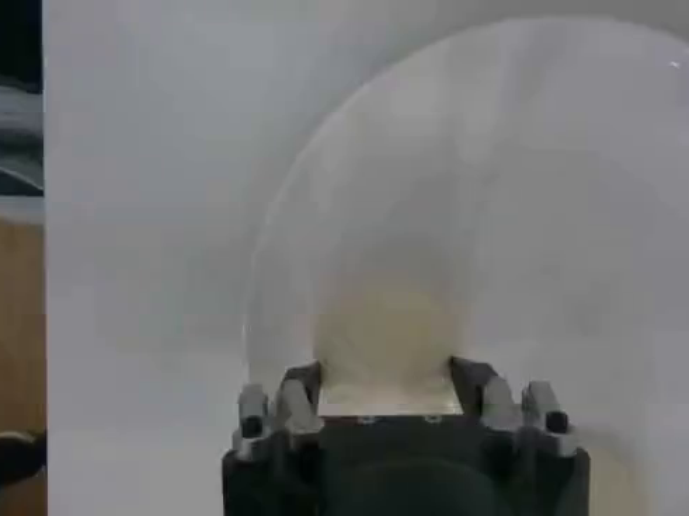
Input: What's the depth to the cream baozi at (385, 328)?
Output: 24.4 cm
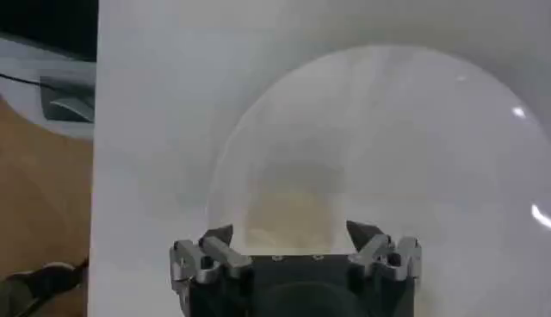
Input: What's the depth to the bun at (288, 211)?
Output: 26.2 cm
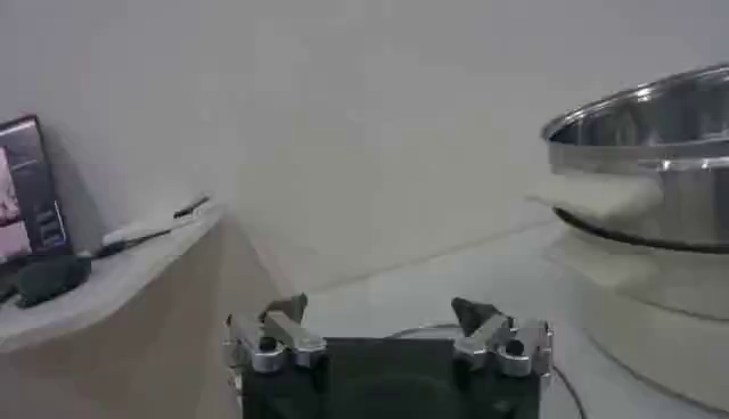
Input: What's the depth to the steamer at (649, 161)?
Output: 24.0 cm
